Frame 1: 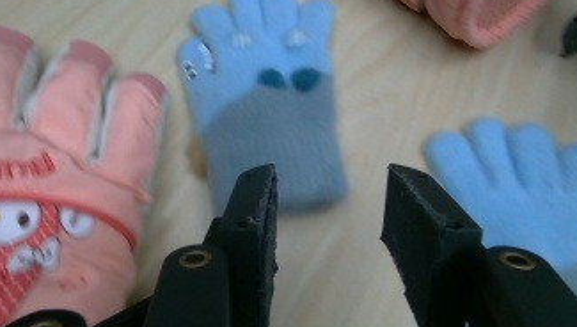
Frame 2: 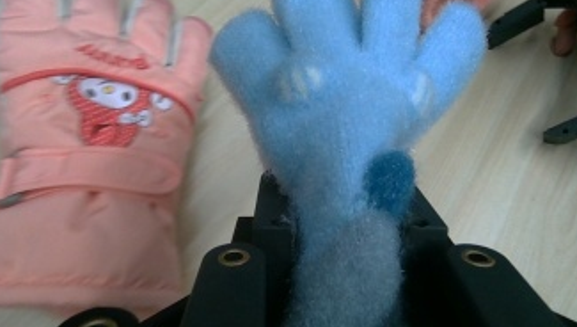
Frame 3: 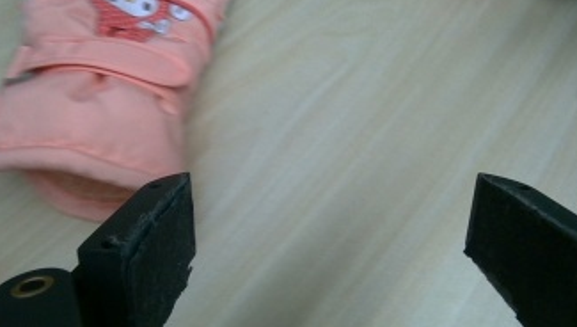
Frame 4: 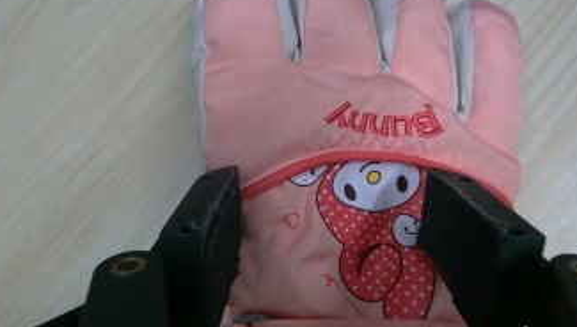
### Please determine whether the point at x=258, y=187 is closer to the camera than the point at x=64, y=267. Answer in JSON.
{"value": true}

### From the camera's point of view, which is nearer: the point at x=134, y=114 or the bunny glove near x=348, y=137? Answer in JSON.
{"value": "bunny glove near x=348, y=137"}

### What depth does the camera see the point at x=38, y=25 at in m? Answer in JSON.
{"value_m": 0.184}

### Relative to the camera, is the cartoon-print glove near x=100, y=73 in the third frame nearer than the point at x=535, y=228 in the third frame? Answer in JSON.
{"value": false}

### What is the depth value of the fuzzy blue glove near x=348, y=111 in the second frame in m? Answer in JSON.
{"value_m": 0.083}

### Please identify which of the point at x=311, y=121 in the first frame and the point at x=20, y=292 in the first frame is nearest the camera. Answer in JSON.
{"value": "point at x=20, y=292 in the first frame"}

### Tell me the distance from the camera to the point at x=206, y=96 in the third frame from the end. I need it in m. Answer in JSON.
{"value_m": 0.243}

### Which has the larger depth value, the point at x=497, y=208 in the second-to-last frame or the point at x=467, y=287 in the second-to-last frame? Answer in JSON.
{"value": "point at x=467, y=287 in the second-to-last frame"}

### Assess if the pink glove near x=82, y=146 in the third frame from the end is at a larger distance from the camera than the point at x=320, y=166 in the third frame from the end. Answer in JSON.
{"value": true}

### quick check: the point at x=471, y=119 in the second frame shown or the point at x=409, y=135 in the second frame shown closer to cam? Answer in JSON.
{"value": "point at x=409, y=135 in the second frame shown"}

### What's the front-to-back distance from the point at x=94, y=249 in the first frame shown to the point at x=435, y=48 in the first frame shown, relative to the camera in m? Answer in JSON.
{"value_m": 0.079}

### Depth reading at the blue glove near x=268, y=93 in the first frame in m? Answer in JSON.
{"value_m": 0.175}

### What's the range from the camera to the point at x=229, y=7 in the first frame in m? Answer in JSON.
{"value_m": 0.213}

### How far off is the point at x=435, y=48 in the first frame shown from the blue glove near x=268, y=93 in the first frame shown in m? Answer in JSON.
{"value_m": 0.099}

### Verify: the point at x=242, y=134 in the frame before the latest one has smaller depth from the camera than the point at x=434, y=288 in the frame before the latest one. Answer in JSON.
{"value": false}

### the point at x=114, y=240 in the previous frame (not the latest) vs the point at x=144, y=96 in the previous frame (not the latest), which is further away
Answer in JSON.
{"value": "point at x=144, y=96 in the previous frame (not the latest)"}

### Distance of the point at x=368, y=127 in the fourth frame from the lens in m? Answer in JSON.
{"value_m": 0.094}

